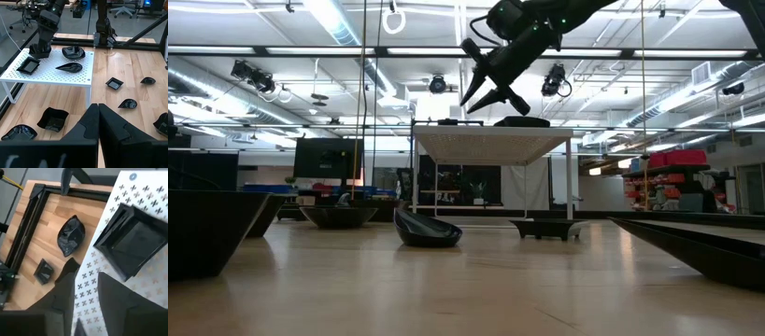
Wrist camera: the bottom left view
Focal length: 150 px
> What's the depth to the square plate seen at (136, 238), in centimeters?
About 16cm.
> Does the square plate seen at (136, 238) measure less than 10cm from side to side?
yes
